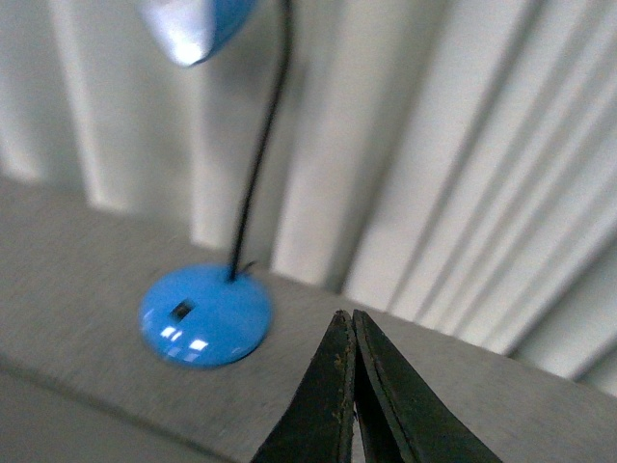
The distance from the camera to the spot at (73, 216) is 53.1 cm.
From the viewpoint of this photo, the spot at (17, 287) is 41.9 cm away.
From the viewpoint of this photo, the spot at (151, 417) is 33.6 cm away.
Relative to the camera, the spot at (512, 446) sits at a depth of 38.1 cm.
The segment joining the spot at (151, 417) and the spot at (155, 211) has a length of 31.7 cm.
